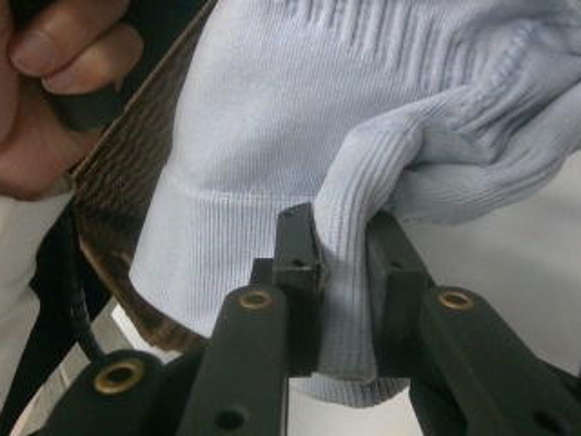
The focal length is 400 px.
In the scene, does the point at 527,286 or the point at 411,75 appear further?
the point at 527,286

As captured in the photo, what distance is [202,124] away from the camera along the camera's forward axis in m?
0.12

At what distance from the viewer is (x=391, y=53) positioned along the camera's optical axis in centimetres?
10.4

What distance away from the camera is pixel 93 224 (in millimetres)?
402

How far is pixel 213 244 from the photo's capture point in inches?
5.03

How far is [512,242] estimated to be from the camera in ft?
0.84

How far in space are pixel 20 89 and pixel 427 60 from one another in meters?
0.16

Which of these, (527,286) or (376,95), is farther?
(527,286)

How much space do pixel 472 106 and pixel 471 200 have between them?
0.03 meters

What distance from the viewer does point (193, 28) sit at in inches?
16.72

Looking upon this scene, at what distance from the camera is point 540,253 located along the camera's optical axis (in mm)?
245

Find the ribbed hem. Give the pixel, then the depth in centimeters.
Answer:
(345, 273), 8.8 centimeters

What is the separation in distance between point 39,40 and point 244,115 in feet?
0.30

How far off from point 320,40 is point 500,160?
0.191 ft

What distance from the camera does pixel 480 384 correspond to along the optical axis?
0.169 ft

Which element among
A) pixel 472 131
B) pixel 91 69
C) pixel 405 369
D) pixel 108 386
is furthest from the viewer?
pixel 91 69

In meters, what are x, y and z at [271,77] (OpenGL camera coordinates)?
(-0.005, 0.039, -0.111)

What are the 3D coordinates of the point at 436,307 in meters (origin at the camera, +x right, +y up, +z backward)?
(0.025, -0.016, -0.068)
